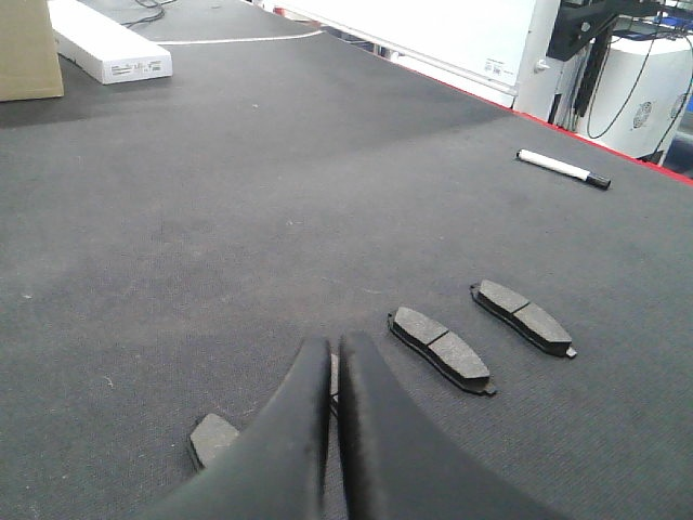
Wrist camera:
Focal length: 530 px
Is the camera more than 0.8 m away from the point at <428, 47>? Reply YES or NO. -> YES
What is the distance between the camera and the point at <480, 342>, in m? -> 0.482 m
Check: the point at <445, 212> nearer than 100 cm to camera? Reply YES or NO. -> YES
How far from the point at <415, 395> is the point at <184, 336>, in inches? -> 7.8 in
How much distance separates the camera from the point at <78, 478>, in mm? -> 342 mm
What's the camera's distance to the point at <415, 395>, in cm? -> 42.2 cm
